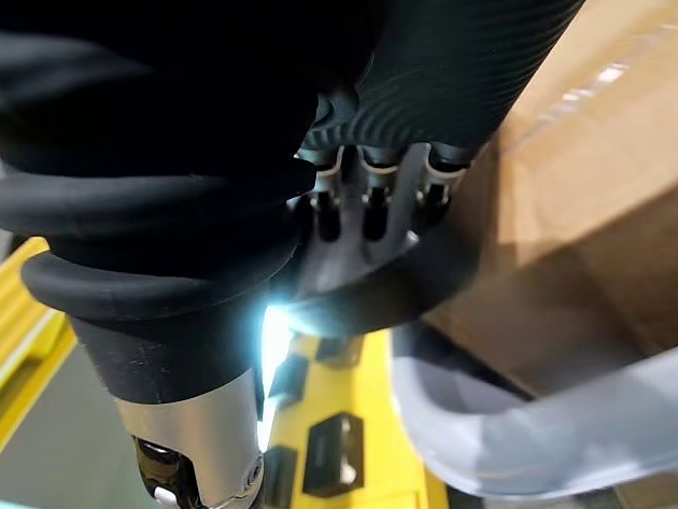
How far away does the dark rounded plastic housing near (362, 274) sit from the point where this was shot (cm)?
The depth is 13.6 centimeters.
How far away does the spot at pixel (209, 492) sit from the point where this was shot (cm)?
The depth is 8.8 centimeters.
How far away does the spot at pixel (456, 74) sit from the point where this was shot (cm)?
The depth is 6.9 centimeters.
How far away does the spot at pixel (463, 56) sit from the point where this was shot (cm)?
The depth is 6.4 centimeters.
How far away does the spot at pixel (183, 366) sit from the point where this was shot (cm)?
The depth is 6.9 centimeters.
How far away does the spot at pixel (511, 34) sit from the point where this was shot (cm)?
The depth is 6.0 centimeters.
